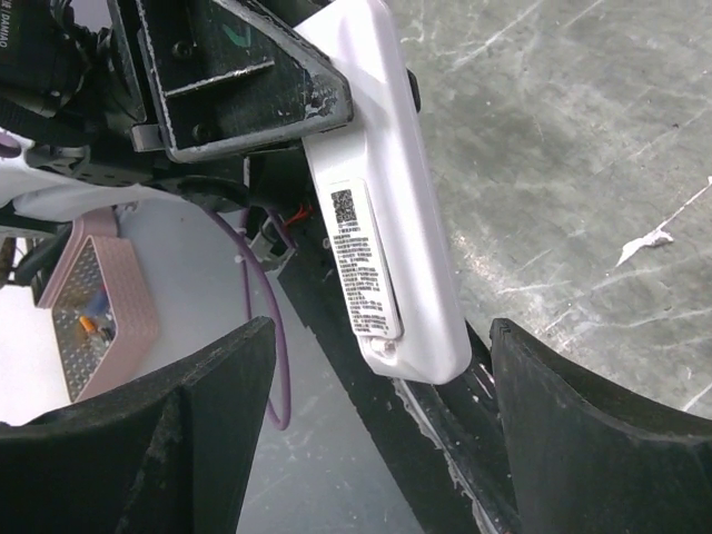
- the spot at (219,63) depth from viewpoint: 0.179 m
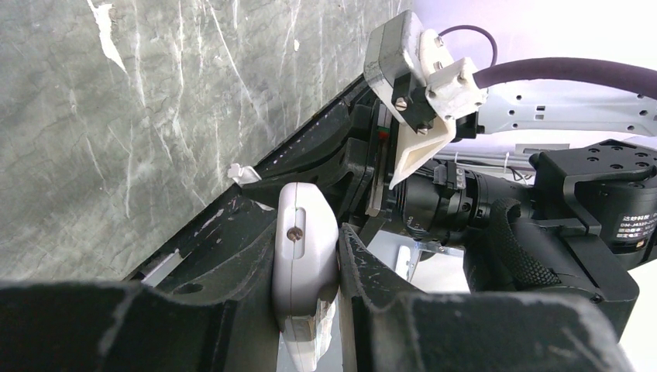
- the spot at (18,106) depth from viewpoint: 0.145 m
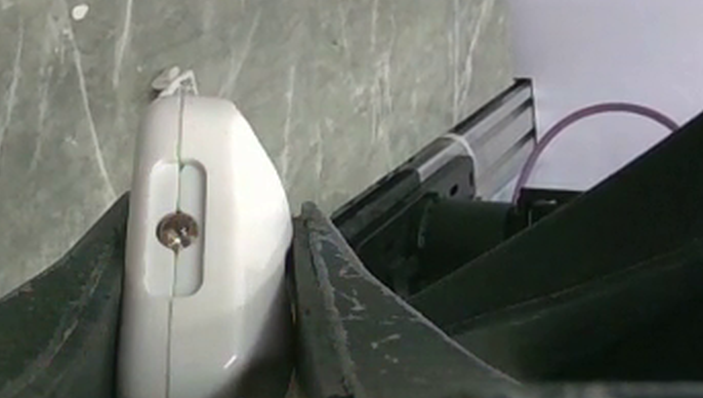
- the spot at (650,222) depth from viewpoint: 0.154 m
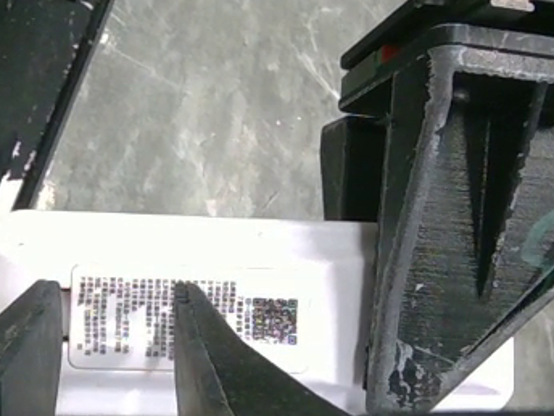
- the spot at (121,54) depth from viewpoint: 0.377 m
